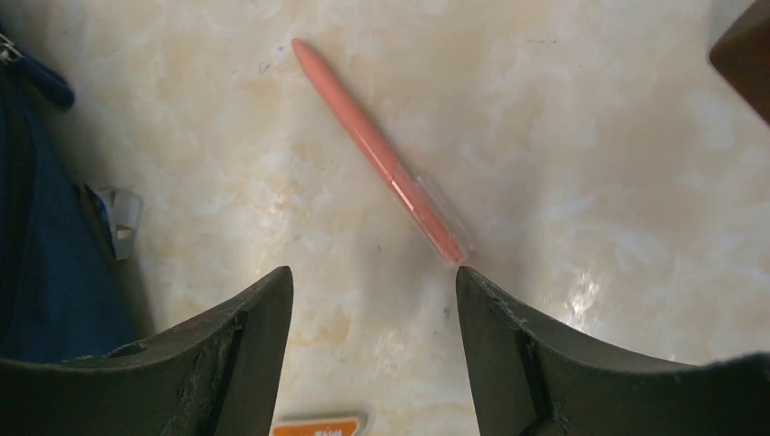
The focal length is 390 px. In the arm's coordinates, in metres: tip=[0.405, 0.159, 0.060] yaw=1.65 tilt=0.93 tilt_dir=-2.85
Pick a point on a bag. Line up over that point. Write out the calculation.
Bag: at (65, 322)
Where the gripper would land: (400, 266)
Error right in the image ≈ -0.160 m
Error up in the image ≈ -0.029 m
Image right, in the arm's axes = (cos(yaw), sin(yaw)) = (cos(1.65), sin(1.65)) = (-0.079, 0.997)
Image up, in the arm's axes = (-sin(yaw), cos(yaw)) = (-0.997, -0.079)
Move = error right × image right + error up × image up = -0.160 × (-0.079, 0.997) + (-0.029) × (-0.997, -0.079) = (0.042, -0.157) m
Target = tip + move = (0.405, 0.159) + (0.042, -0.157) = (0.447, 0.002) m
Distance to move = √(0.042² + (-0.157)²) = 0.163 m
Lined up to begin with (within 0.02 m)? 0.163 ≥ 0.02, so no
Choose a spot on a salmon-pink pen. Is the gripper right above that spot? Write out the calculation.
Salmon-pink pen: at (370, 141)
Where the gripper would land: (400, 266)
Error right in the image ≈ -0.013 m
Error up in the image ≈ 0.060 m
Image right, in the arm's axes = (cos(yaw), sin(yaw)) = (cos(1.65), sin(1.65)) = (-0.079, 0.997)
Image up, in the arm's axes = (-sin(yaw), cos(yaw)) = (-0.997, -0.079)
Move = error right × image right + error up × image up = -0.013 × (-0.079, 0.997) + 0.060 × (-0.997, -0.079) = (-0.059, -0.018) m
Target = tip + move = (0.405, 0.159) + (-0.059, -0.018) = (0.346, 0.141) m
Distance to move = √((-0.059)² + (-0.018)²) = 0.062 m
Lined up (within 0.02 m)? 0.062 ≥ 0.02, so no
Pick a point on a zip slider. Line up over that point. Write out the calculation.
Zip slider: at (44, 77)
Where the gripper would land: (400, 266)
Error right in the image ≈ -0.215 m
Error up in the image ≈ 0.108 m
Image right, in the arm's axes = (cos(yaw), sin(yaw)) = (cos(1.65), sin(1.65)) = (-0.079, 0.997)
Image up, in the arm's axes = (-sin(yaw), cos(yaw)) = (-0.997, -0.079)
Move = error right × image right + error up × image up = -0.215 × (-0.079, 0.997) + 0.108 × (-0.997, -0.079) = (-0.091, -0.223) m
Target = tip + move = (0.405, 0.159) + (-0.091, -0.223) = (0.314, -0.064) m
Distance to move = √((-0.091)² + (-0.223)²) = 0.241 m
Lined up to begin with (within 0.02 m)? 0.241 ≥ 0.02, so no
